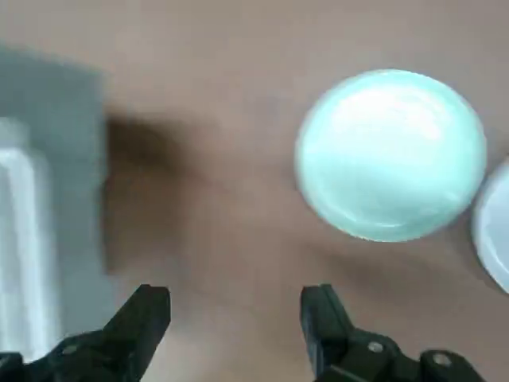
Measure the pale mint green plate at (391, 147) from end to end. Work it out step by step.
Actual size ~ 18.8 cm
Edges: (390, 70), (390, 241)
Size in pixels = 241 - 70 = 171 px
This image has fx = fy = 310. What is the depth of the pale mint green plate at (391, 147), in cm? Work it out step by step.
Depth = focal length * actual size / size in pixels = 310 * 18.8 / 171 = 34.1 cm
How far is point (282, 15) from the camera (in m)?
0.365
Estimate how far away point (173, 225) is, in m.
0.480
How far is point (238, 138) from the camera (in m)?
0.414
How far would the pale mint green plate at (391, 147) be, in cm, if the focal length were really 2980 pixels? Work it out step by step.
Depth = focal length * actual size / size in pixels = 2980 * 18.8 / 171 = 327.6 cm
